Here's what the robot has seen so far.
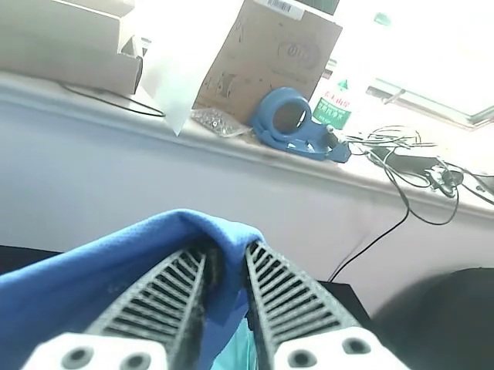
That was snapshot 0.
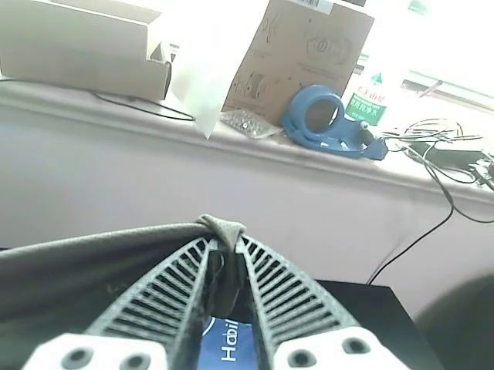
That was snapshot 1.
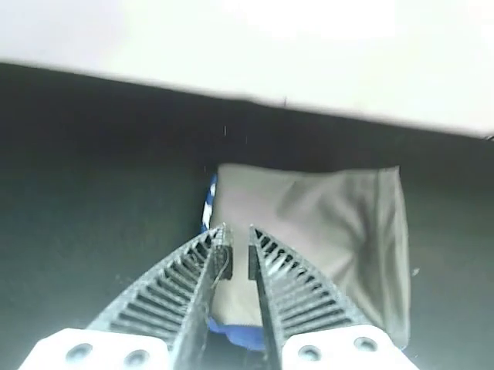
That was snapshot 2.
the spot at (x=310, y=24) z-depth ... 14.4 in
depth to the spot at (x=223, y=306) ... 10.3 in
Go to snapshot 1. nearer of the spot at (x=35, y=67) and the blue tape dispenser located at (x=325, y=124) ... The spot at (x=35, y=67)
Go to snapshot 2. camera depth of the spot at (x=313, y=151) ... 16.8 in
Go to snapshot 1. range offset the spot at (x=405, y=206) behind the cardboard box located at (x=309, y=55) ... 3.9 in
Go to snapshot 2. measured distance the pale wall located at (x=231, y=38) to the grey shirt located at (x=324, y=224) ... 8.8 in
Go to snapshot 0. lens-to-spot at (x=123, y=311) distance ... 3.4 in
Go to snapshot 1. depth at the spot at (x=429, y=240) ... 24.8 in
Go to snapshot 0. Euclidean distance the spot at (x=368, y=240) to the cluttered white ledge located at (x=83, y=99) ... 20.9 in
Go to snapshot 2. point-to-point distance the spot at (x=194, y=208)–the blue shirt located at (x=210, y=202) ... 1.1 in
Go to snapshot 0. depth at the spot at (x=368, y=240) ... 26.2 in
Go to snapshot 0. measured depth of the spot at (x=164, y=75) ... 19.4 in
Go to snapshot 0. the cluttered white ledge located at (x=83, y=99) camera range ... 17.3 in
